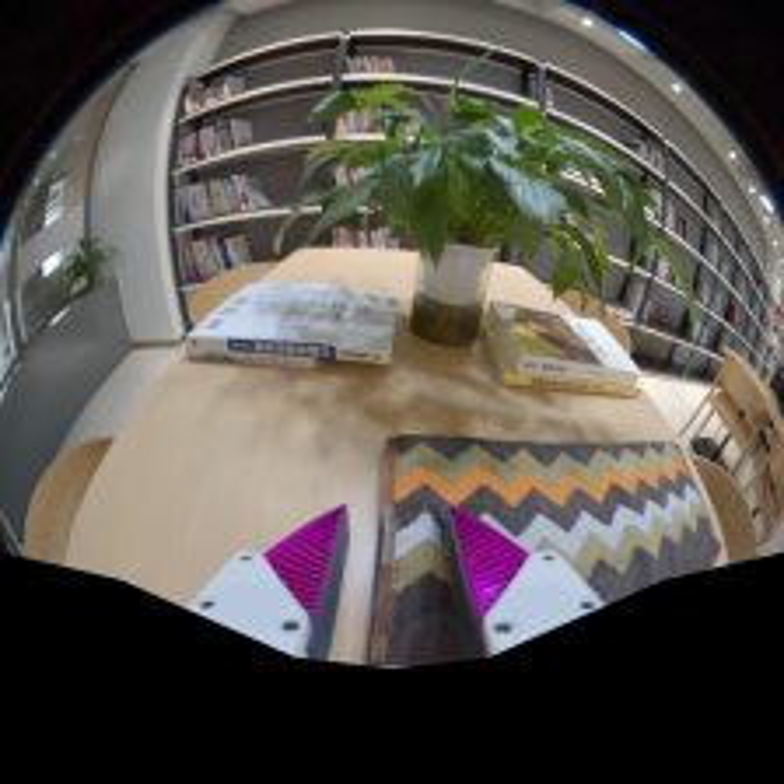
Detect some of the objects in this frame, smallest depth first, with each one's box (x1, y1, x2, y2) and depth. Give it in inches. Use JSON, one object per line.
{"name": "zigzag patterned placemat", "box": [371, 438, 721, 665], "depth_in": 6.9}
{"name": "book", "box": [480, 326, 640, 399], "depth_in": 12.8}
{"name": "book", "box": [486, 301, 640, 385], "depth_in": 13.2}
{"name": "book", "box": [186, 284, 399, 364], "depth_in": 13.7}
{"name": "wooden chair", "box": [189, 262, 276, 326], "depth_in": 23.8}
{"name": "wooden chair", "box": [560, 290, 634, 354], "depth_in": 23.9}
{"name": "book", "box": [224, 234, 252, 266], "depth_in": 65.2}

